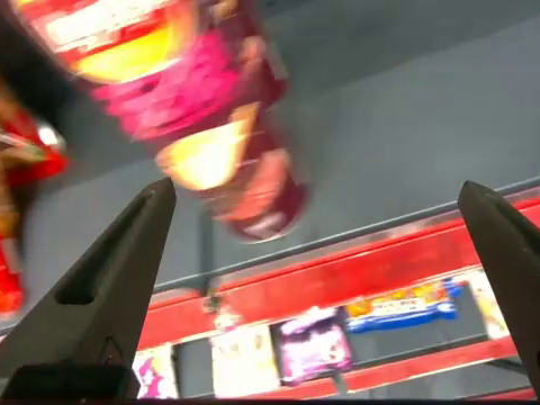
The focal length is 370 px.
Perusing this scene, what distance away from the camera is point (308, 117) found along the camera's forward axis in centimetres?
29.7

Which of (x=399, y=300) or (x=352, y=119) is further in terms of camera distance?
(x=399, y=300)

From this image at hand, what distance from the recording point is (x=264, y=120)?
191 millimetres

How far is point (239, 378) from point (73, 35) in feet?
1.886

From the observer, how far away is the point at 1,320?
0.300 m

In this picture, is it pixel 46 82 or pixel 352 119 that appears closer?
pixel 352 119

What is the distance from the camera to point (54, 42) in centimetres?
14.1

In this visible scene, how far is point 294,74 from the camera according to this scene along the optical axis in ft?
1.098

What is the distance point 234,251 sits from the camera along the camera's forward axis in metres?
0.253

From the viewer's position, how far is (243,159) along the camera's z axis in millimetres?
193

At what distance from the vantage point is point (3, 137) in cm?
36.1

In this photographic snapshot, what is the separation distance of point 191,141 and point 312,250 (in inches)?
3.98

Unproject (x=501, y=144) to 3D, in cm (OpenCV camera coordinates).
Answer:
(14.5, -3.6, 22.2)

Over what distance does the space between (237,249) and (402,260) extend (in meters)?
0.107

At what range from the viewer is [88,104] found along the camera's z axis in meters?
0.435

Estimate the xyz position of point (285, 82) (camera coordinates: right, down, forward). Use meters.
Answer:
(0.015, -0.107, 0.332)

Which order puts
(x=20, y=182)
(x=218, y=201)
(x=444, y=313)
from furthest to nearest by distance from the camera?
(x=444, y=313), (x=20, y=182), (x=218, y=201)

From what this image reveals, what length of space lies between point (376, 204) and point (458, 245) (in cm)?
5.4

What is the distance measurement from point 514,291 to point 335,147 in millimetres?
190

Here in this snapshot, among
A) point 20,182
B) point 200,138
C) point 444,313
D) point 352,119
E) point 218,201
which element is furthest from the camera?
point 444,313

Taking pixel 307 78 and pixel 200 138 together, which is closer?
pixel 200 138

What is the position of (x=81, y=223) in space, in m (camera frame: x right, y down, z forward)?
(-0.165, 0.019, 0.336)

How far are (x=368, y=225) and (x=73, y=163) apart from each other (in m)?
0.313
